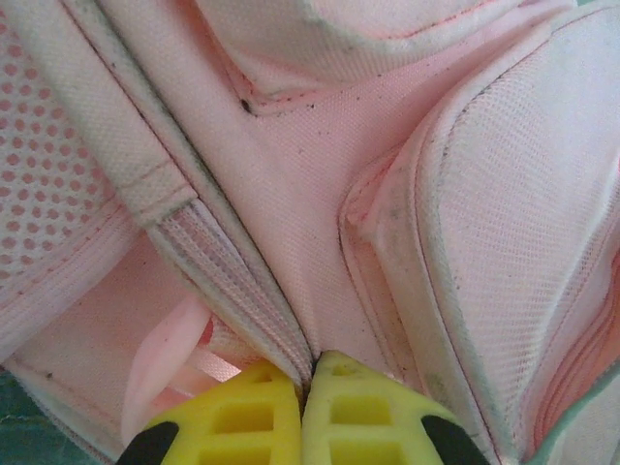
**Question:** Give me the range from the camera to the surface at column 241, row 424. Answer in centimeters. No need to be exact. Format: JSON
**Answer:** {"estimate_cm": 7}

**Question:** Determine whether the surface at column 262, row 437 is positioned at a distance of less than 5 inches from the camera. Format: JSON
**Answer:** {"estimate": true}

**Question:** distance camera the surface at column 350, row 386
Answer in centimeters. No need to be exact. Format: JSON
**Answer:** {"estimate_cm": 7}

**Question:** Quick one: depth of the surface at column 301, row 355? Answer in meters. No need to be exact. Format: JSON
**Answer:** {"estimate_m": 0.08}

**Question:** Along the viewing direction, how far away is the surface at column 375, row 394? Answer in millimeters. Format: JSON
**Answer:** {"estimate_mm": 71}

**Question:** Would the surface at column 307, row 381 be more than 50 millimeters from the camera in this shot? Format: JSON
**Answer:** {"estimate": true}

